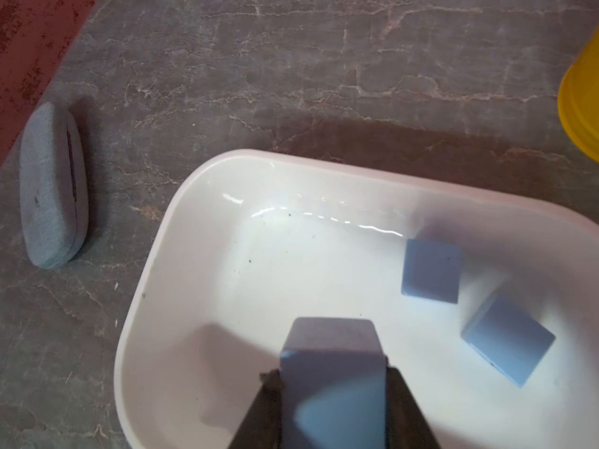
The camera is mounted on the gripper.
**Question:** Which of the skewed blue cube at column 432, row 272 and the white tray is at the front, depth-wise?
**Answer:** the skewed blue cube

**Question:** Tell me if the skewed blue cube at column 432, row 272 would slide into a 0.54 inches opening without touching the sides. Write 1 for yes and 0 for no.
**Answer:** 0

